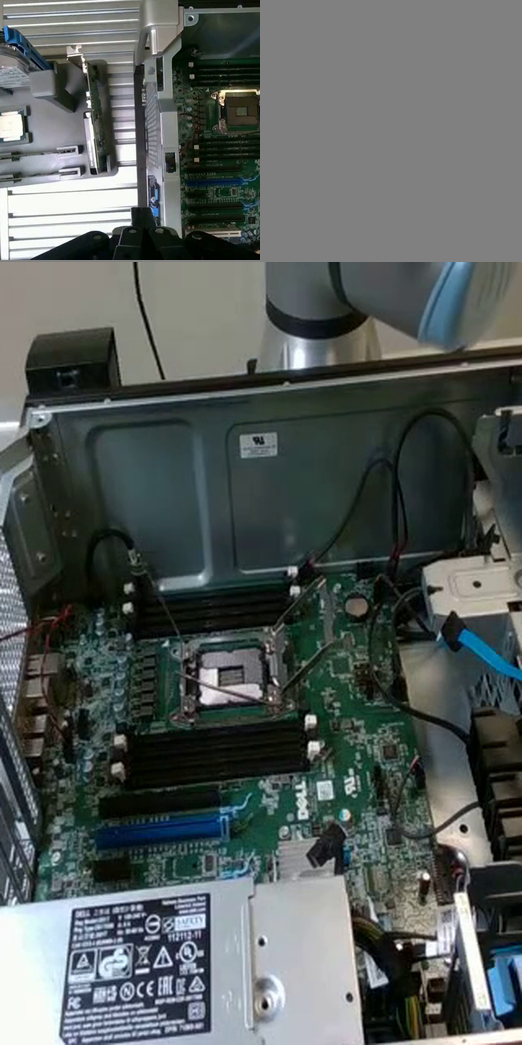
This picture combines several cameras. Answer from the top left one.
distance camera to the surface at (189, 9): 219 mm
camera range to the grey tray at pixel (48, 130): 366 mm
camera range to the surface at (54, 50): 387 mm
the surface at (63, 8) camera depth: 395 mm
